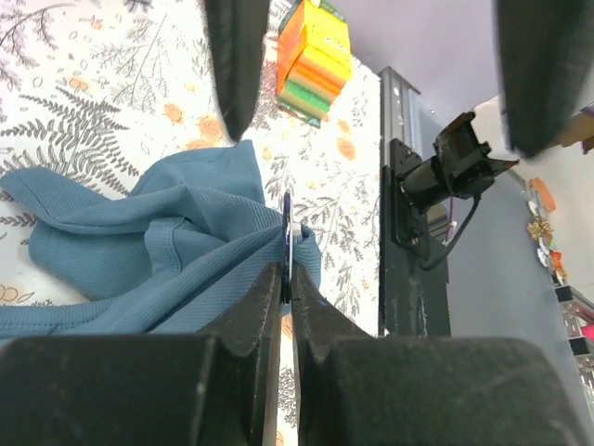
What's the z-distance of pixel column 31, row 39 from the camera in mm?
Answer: 296 millimeters
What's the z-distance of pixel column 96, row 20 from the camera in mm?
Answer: 342 millimeters
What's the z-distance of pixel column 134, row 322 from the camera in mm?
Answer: 218 millimeters
